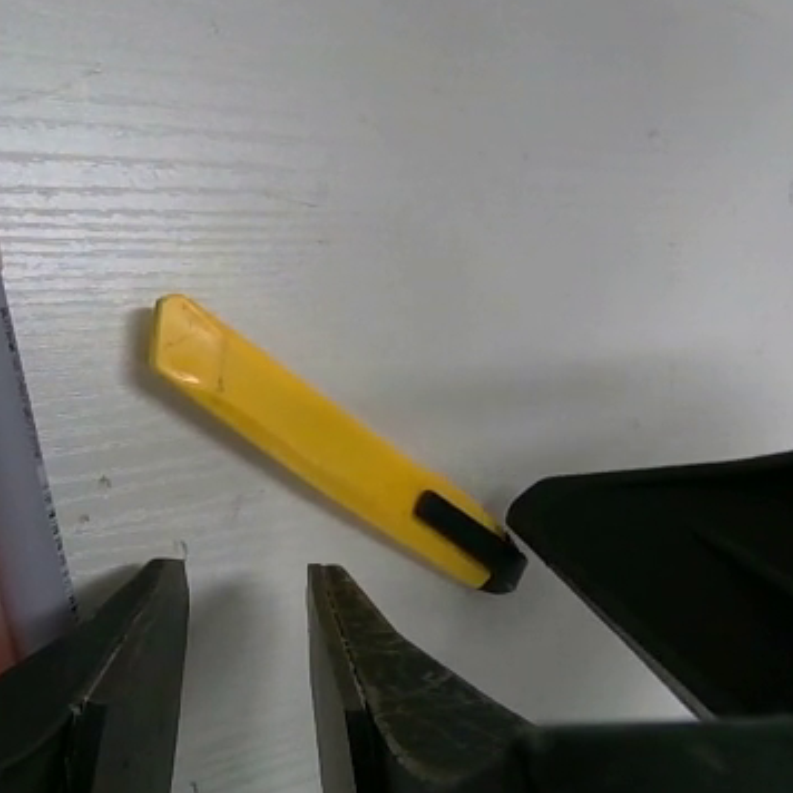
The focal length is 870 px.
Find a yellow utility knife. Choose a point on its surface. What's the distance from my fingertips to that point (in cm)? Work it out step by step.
Where the fingertips would meet: pixel (241, 580), depth ≈ 14.9 cm
Yellow utility knife: pixel (208, 361), depth ≈ 14.5 cm
Ahead = object depth - fingertip depth = 14.5 - 14.9 = -0.4 cm
Right of the fingertips ≈ -0.5 cm
Down from the fingertips ≈ -3.7 cm
Straight-line distance = √(ahead² + right² + down²) = √((-0.4)² + (-0.5)² + (-3.7)²) = 3.8 cm
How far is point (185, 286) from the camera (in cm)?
15.0
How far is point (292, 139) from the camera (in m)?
0.16
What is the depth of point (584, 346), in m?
0.21
